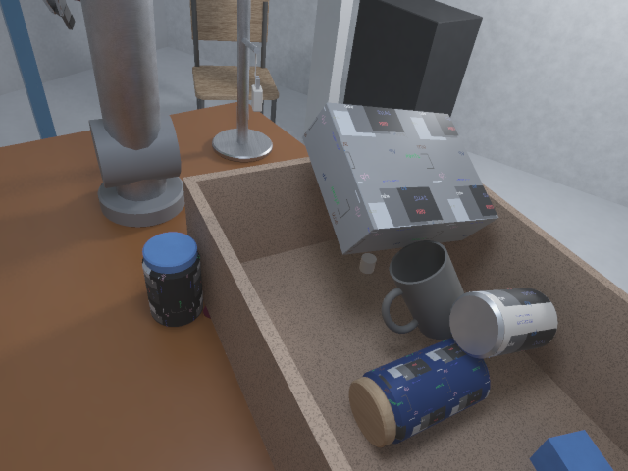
Q: Is distance camera to the can at pixel (x=502, y=322) smaller than 110 centimetres? Answer in JSON.
A: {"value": true}
Q: Is distance camera to the mug at pixel (x=426, y=293) smaller than 40 centimetres? Answer in JSON.
A: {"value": false}
Q: Is distance camera to the jar at pixel (x=417, y=392) smaller than 73 centimetres? Answer in JSON.
A: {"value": true}
Q: Is distance camera to the spot at pixel (x=503, y=434) smaller than 70 centimetres? Answer in JSON.
A: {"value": true}
Q: Is distance camera to the spot at pixel (x=419, y=93) smaller than 300 centimetres? Answer in JSON.
A: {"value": true}
